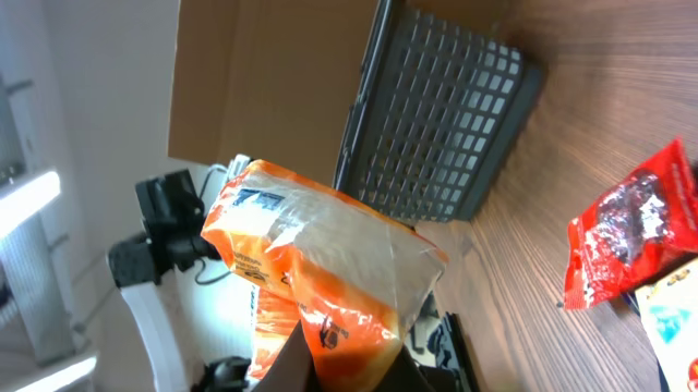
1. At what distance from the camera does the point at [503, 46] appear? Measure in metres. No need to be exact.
0.57 m
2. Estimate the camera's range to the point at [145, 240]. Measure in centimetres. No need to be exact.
47 cm
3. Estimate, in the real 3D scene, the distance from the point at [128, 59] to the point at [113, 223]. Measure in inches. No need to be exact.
42 in
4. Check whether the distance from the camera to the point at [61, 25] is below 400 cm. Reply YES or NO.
YES
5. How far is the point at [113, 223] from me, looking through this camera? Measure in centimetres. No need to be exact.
234 cm
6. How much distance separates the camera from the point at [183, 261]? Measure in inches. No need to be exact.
19 in
